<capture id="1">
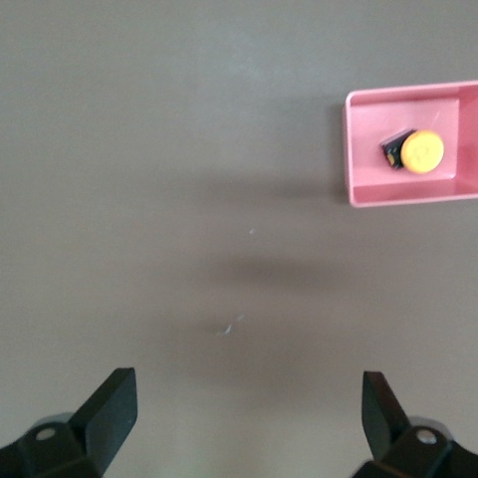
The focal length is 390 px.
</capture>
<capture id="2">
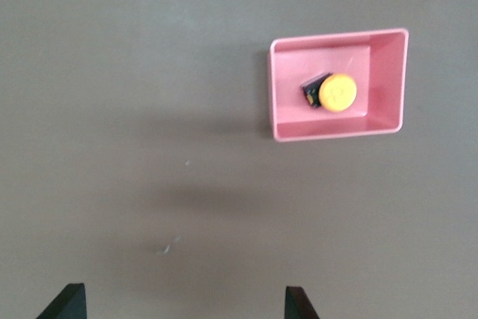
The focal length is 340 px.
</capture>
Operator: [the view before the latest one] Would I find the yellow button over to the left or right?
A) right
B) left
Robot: A
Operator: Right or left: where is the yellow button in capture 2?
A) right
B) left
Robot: A
